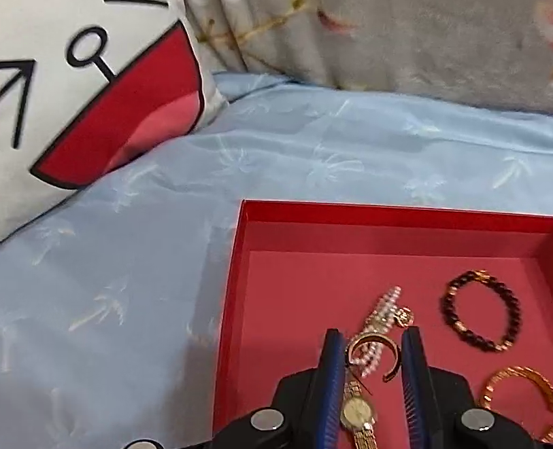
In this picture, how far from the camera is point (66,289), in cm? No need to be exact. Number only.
28

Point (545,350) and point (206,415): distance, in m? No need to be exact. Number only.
0.23

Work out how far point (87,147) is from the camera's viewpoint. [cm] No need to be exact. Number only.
32

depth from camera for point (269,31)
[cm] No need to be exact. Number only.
43

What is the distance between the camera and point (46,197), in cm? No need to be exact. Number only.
32

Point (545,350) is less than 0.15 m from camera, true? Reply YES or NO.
NO

